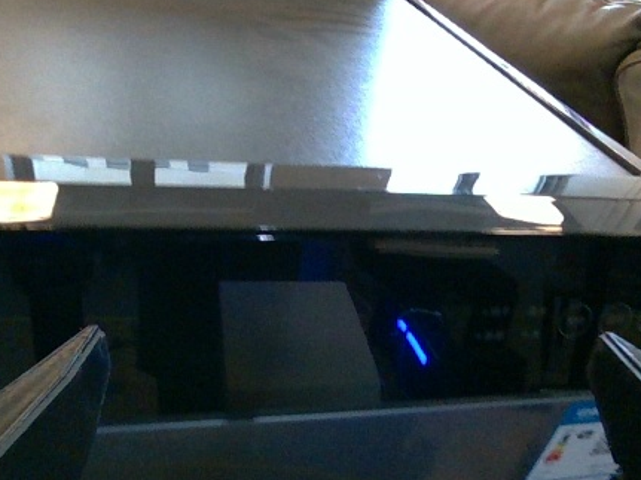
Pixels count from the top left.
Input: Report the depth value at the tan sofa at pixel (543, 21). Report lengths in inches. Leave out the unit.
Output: 26.8
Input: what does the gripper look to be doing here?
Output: The open gripper seems to be facing the dark glossy front of an appliance, possibly to operate it or open it.
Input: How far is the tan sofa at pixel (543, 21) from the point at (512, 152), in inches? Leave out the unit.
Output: 16.8
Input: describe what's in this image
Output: A wrist camera view of a glossy black appliance-like front with a glowing blue streak, a shiny surface above it, brown leather-look upholstery at the top right, and gripper fingers at both sides.
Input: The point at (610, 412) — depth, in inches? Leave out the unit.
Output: 3.8
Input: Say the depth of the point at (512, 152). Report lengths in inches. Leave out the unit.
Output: 13.1
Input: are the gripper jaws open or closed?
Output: open, nothing between them
